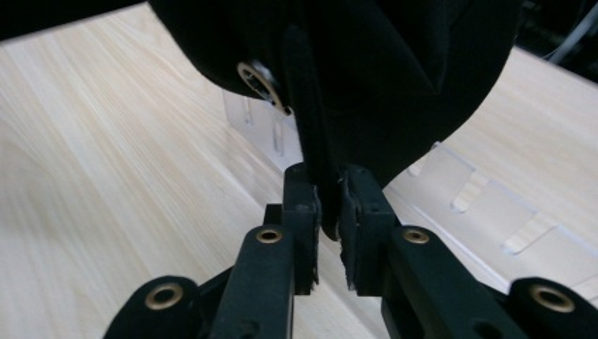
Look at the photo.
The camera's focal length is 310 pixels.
Which is more close to camera, the surface at x=206, y=136 or the metal eyelet at x=260, y=82?
=> the metal eyelet at x=260, y=82
Compute the depth of the surface at x=154, y=226 in camera coordinates.
=> 22.0 cm
Estimate the camera's range to the surface at x=247, y=110.
=> 24.6 cm
